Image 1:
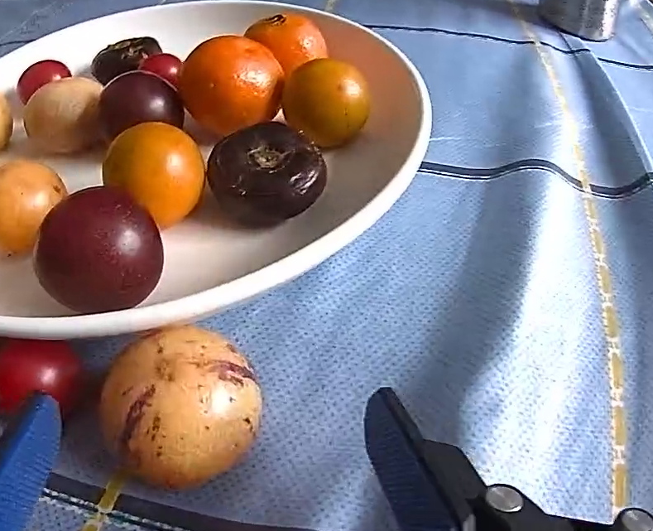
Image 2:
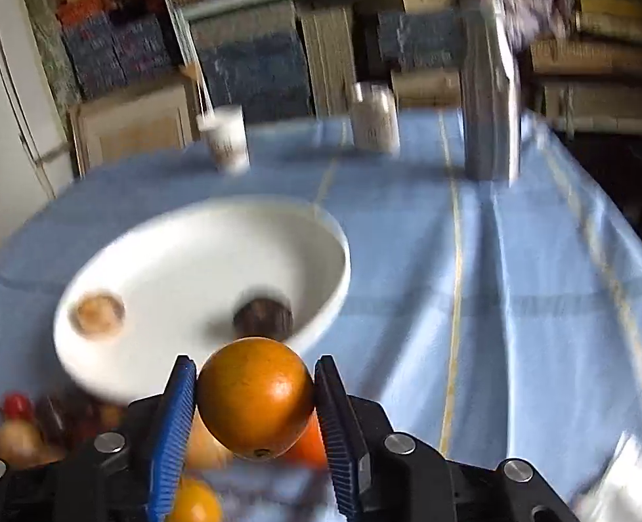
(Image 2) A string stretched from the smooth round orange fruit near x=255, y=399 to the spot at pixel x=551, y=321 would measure 24.9cm.
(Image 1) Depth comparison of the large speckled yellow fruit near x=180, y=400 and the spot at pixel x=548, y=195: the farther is the spot at pixel x=548, y=195.
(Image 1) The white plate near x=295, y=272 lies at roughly 13.5cm from the camera.
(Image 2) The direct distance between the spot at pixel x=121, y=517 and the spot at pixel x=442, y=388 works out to 22.1cm.
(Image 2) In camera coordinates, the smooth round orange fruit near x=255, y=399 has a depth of 10.5cm.
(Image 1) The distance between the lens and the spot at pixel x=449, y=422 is 13.8cm.
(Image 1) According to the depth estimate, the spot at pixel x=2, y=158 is 22.1cm from the camera.
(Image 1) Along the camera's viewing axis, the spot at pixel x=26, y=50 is 25.4cm out.
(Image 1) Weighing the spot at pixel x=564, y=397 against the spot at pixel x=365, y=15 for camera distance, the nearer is the spot at pixel x=564, y=397.
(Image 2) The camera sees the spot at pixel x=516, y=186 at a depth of 42.9cm.
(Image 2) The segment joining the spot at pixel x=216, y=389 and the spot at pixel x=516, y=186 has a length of 43.0cm.
